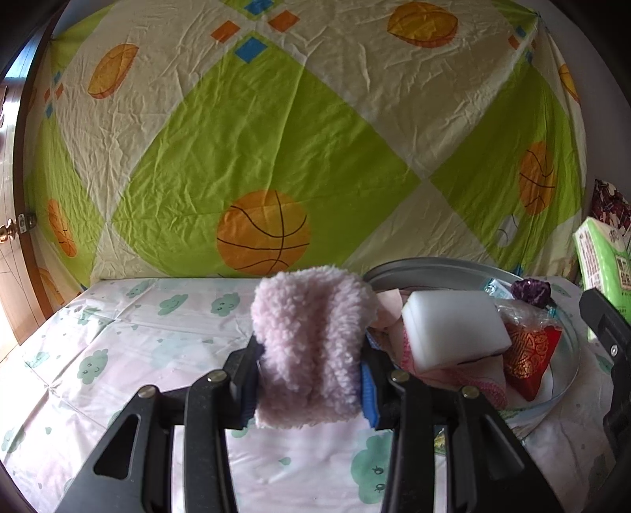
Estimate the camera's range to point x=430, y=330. 15 cm
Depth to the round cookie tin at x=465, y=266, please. 31 cm
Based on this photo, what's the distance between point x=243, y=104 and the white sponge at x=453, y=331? 36 cm
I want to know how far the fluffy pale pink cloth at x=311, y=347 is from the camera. 9 cm
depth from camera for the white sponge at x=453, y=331 14 cm
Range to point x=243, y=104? 27 cm
